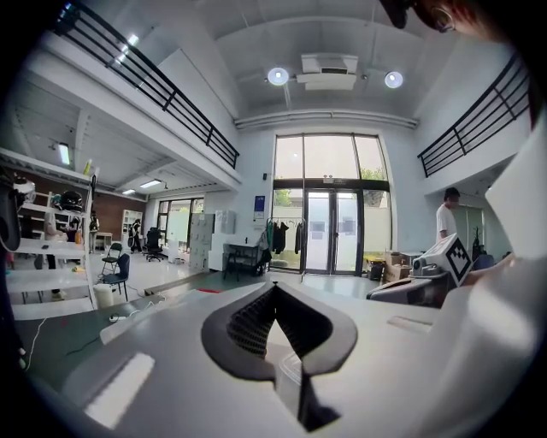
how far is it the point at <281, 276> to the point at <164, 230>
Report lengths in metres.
5.480 metres
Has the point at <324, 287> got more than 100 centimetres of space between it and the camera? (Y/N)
Y
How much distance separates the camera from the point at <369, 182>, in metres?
3.112 metres
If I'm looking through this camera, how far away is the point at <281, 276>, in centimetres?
307.7 centimetres
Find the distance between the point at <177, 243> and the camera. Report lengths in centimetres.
411.9 centimetres
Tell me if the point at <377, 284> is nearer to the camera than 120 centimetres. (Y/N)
N
